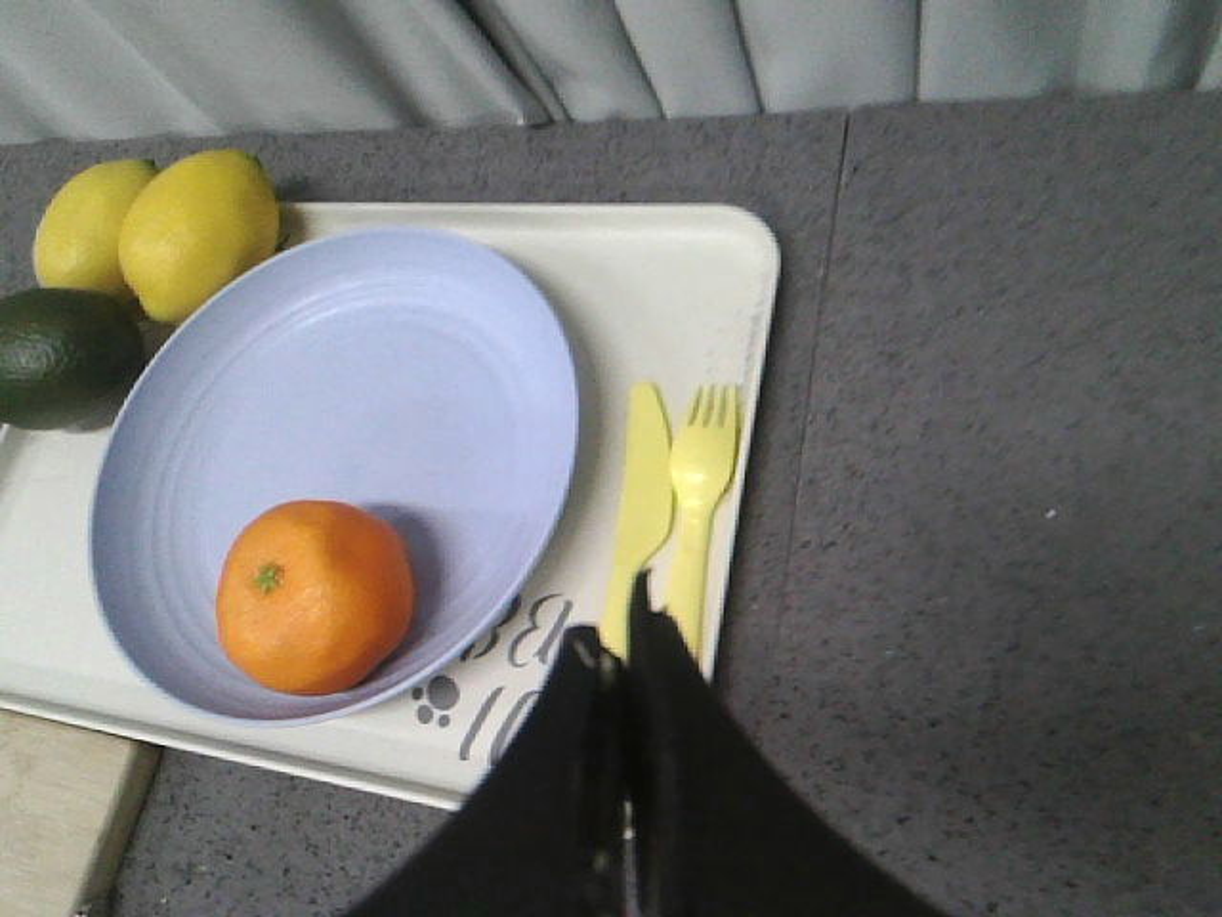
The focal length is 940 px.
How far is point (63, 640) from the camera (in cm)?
42.2
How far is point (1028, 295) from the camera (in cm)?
38.4
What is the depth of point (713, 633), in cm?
34.4
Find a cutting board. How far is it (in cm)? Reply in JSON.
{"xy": [73, 784], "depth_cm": 37.4}
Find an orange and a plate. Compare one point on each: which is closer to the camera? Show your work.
Orange: at (316, 593), depth ≈ 33.0 cm
Plate: at (384, 371), depth ≈ 44.5 cm
Compare the depths: 33.0 < 44.5
Answer: orange
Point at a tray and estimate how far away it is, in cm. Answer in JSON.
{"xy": [659, 291], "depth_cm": 42.4}
